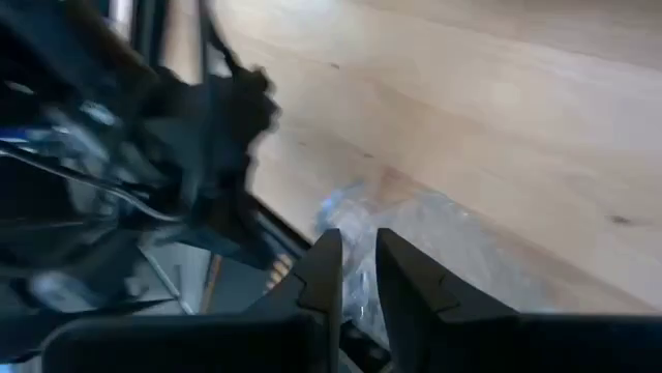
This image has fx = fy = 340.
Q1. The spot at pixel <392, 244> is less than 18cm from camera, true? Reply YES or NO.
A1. YES

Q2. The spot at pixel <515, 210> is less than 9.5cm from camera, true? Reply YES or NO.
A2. NO

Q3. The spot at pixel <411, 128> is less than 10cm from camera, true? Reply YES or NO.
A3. NO

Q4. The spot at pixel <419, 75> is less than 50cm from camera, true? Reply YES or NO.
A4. YES

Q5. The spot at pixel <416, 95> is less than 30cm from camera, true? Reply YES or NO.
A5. YES

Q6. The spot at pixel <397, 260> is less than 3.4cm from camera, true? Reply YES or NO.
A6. NO

